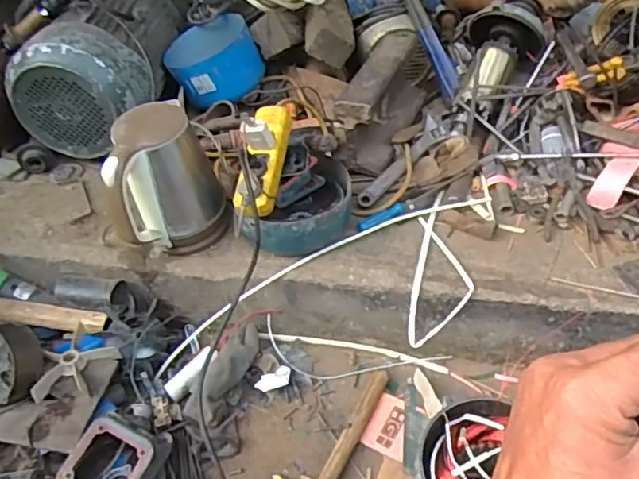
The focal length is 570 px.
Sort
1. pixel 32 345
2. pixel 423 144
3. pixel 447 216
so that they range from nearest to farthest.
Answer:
1. pixel 32 345
2. pixel 447 216
3. pixel 423 144

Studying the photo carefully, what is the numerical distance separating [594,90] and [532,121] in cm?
12.3

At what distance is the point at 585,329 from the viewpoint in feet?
2.840

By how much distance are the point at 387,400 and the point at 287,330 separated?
0.711ft

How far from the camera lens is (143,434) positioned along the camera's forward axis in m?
0.811

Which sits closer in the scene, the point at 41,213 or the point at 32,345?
the point at 32,345

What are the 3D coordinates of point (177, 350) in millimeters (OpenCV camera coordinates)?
(-249, 196, 1023)

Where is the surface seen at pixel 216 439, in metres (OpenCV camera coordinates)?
(-0.158, 0.309, 0.897)

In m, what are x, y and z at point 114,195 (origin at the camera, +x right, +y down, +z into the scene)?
(-0.295, -0.063, 0.833)

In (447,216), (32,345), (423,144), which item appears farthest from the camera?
(423,144)

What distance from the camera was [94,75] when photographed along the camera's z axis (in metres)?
1.032

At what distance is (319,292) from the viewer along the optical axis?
37.41 inches

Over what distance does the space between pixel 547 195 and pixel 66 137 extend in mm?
923

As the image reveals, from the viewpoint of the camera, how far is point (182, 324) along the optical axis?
1.066 m

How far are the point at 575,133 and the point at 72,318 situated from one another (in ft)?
3.127

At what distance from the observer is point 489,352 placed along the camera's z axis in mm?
954

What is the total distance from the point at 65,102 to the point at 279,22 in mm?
460

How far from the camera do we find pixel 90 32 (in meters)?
1.073

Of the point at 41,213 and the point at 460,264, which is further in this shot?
the point at 41,213

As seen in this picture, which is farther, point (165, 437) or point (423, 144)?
point (423, 144)

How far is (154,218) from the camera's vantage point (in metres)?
0.924

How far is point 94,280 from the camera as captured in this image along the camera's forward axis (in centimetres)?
101.9

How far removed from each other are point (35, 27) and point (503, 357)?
107.8 cm
